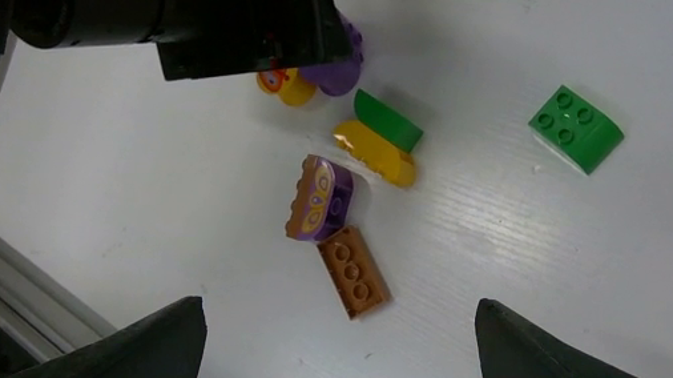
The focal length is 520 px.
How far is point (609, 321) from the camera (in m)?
0.32
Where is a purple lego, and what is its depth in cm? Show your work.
Position in the image: (325, 187)
Endpoints: (311, 239), (332, 162)
Span in pixels = sqrt((332 - 311)**2 + (239 - 162)**2) = 80 px
Real span ~ 5.7 cm
Depth = focal length * real span / span in pixels = 520 * 5.7 / 80 = 37.0 cm
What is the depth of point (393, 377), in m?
0.38
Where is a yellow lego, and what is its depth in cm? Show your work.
Position in the image: (369, 148)
Endpoints: (337, 126), (414, 178)
Span in pixels = sqrt((414 - 337)**2 + (178 - 126)**2) = 93 px
Real span ~ 6.6 cm
Depth = focal length * real span / span in pixels = 520 * 6.6 / 93 = 36.9 cm
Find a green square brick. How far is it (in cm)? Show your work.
Position in the image: (567, 121)
Endpoints: (546, 104), (609, 155)
Span in pixels = sqrt((609 - 546)**2 + (155 - 104)**2) = 81 px
Real span ~ 5.0 cm
Depth = focal length * real span / span in pixels = 520 * 5.0 / 81 = 32.1 cm
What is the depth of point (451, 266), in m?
0.36
